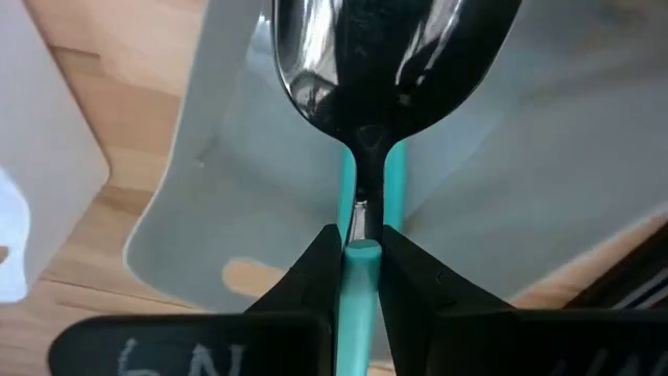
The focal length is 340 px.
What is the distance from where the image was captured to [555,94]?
14.6 centimetres

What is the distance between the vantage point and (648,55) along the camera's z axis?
135mm

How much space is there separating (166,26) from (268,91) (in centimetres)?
5.5

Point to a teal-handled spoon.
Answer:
[361, 265]

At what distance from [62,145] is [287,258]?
134mm

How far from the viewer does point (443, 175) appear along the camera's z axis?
0.607 ft

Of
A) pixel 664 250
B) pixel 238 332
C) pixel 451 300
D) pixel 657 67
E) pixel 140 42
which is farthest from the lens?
pixel 664 250

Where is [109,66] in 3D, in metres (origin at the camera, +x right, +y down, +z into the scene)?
(-0.116, -0.061, 0.174)

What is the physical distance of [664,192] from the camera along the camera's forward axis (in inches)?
6.43

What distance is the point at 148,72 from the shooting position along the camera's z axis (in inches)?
6.85

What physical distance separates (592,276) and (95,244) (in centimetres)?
36.8

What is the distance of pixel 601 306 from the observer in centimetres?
22.7

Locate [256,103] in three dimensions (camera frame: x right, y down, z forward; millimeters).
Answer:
(-39, -42, 175)

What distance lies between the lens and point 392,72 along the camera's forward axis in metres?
0.100

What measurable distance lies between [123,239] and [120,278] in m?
0.057

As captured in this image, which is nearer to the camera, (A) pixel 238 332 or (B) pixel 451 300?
(A) pixel 238 332

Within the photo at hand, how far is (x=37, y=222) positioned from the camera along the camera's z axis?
0.166 m

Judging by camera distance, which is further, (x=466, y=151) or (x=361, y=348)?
(x=466, y=151)
